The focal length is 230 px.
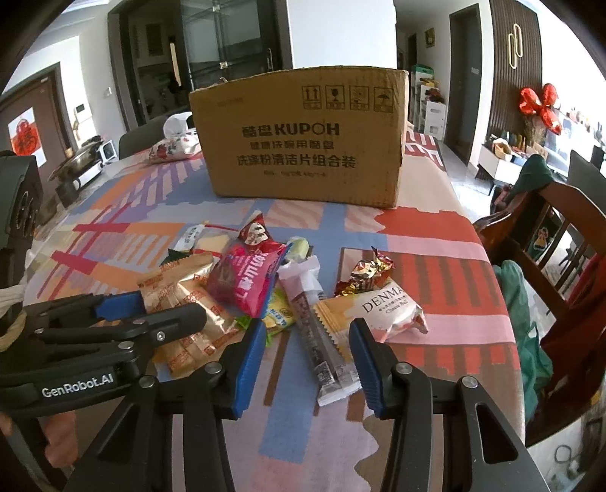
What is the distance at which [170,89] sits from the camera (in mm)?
2151

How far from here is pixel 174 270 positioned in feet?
0.478

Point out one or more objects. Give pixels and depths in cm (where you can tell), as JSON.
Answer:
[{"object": "long bar wrapper", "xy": [322, 341], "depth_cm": 12.9}, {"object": "wooden chair", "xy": [549, 235]}, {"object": "bright patterned tablecloth", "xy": [417, 235], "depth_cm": 21.0}, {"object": "cheese ball packet", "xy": [383, 309], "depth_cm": 12.7}]

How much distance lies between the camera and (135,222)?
28.7 cm

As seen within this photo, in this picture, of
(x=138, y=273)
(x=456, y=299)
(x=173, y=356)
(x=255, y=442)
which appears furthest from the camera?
(x=138, y=273)

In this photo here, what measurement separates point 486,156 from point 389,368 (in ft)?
7.989

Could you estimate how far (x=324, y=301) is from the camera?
14.3 cm

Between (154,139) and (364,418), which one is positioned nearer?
(364,418)

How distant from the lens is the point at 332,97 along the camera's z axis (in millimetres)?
168

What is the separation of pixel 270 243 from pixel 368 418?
0.147m

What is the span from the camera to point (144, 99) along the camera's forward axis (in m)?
1.338

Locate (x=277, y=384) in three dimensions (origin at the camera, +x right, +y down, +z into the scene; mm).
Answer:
(-18, 76, 128)

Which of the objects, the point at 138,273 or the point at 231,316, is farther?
the point at 138,273

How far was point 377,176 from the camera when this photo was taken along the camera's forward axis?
21.6 cm

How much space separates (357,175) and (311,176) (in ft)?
0.160

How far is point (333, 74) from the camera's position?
151mm

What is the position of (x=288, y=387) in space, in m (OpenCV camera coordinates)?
(-0.011, 0.077, 0.126)

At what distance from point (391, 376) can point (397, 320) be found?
0.189 feet
